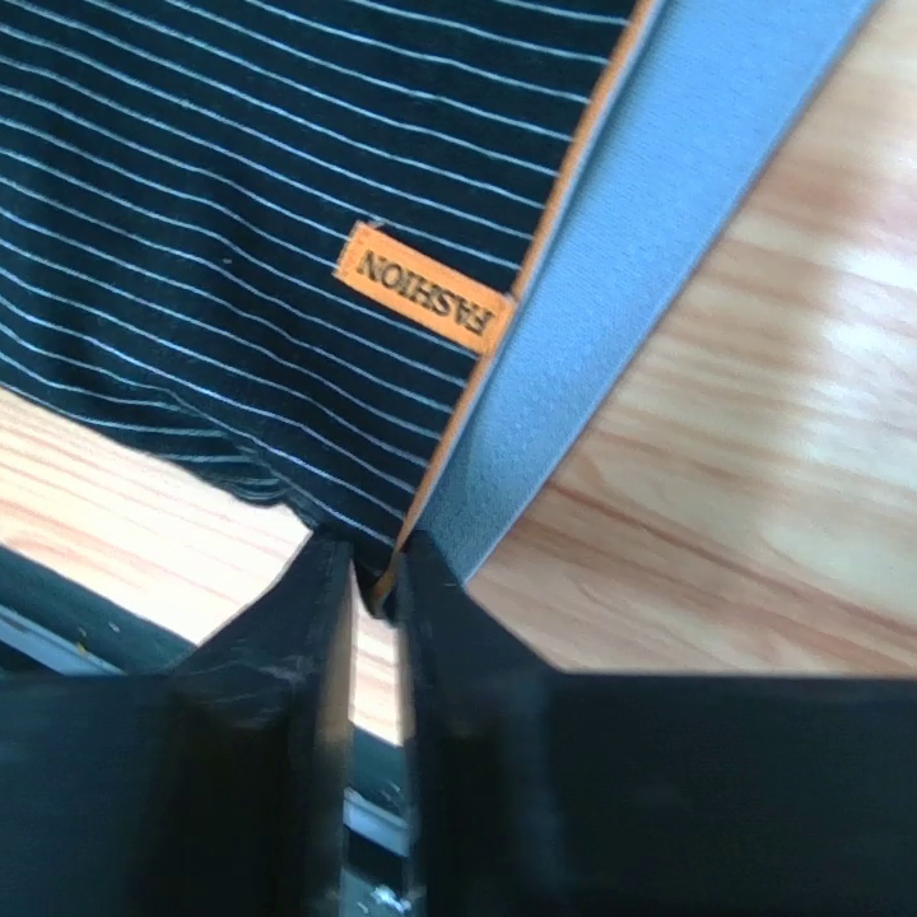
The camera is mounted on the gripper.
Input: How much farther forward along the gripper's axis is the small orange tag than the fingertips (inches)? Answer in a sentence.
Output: That'd be 1.1 inches.
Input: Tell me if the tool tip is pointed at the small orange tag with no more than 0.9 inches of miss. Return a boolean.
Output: false
